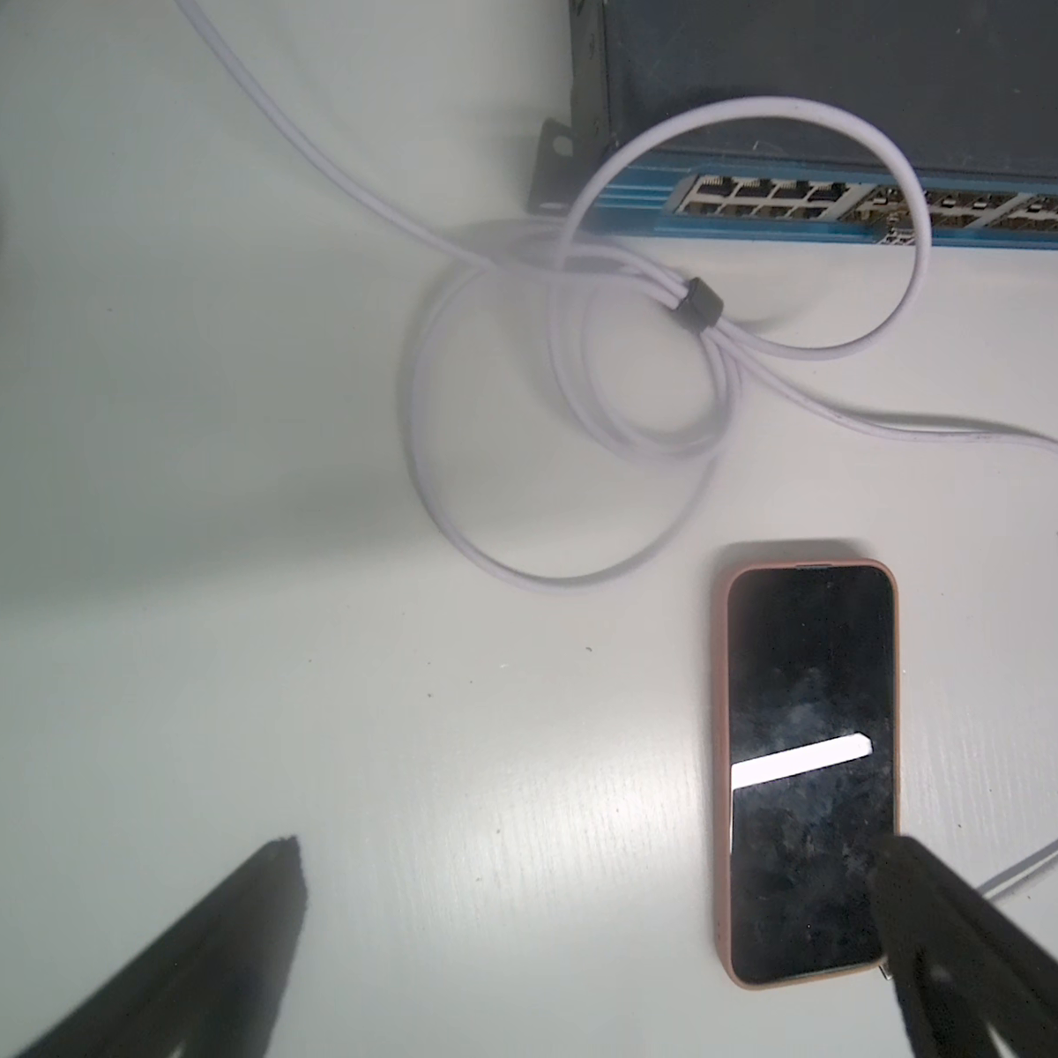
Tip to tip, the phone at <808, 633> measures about 14.8 centimetres.
